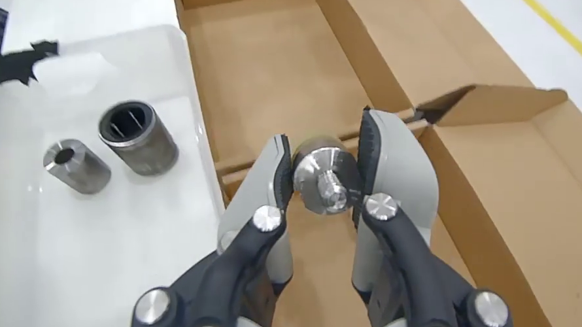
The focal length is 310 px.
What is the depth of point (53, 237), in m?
0.296
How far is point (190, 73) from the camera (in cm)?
29.4
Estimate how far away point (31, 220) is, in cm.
29.9
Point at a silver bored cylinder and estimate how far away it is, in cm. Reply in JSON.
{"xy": [147, 159], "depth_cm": 30.8}
